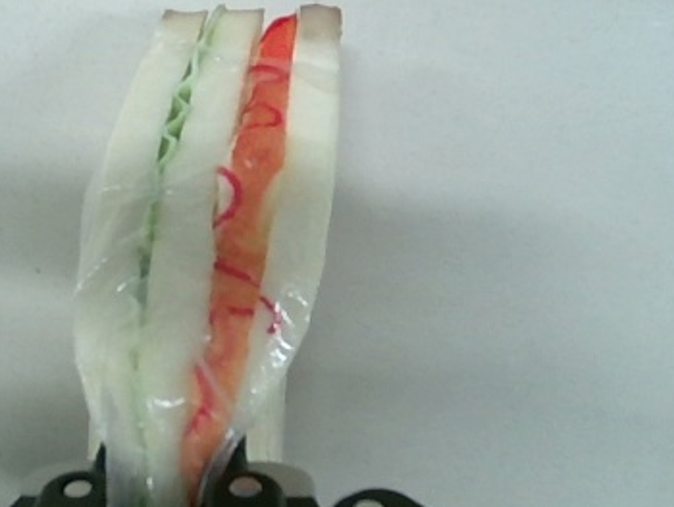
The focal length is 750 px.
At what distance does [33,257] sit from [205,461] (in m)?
0.117

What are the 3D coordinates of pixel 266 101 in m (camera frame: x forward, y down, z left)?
(0.158, -0.033, 0.015)

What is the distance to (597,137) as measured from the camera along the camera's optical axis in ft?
0.817

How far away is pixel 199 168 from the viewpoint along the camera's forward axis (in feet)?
0.483

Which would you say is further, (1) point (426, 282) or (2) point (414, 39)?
(1) point (426, 282)

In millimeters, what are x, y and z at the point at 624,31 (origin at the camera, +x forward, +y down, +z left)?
(242, -70, -90)

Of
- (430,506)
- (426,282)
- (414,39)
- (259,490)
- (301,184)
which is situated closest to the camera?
(259,490)

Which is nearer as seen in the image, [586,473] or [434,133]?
[434,133]

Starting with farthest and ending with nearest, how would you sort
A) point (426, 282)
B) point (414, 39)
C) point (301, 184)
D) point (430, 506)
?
1. point (430, 506)
2. point (426, 282)
3. point (414, 39)
4. point (301, 184)

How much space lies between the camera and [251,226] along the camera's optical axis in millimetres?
144

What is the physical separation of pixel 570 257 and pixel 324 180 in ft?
0.438

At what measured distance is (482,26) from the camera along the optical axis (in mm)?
230

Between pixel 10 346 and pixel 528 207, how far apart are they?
0.554 ft

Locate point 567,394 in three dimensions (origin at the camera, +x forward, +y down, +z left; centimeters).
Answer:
(27.1, 4.7, -7.7)

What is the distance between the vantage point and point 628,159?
0.253m

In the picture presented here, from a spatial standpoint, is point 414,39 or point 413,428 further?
point 413,428

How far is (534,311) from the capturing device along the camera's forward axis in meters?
0.260

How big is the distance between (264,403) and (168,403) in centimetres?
2.1

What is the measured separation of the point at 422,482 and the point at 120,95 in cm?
16.4

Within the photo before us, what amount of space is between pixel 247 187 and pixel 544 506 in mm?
189

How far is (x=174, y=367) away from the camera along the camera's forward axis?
12.8 centimetres

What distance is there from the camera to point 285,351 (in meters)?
0.140

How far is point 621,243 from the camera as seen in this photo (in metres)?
0.261
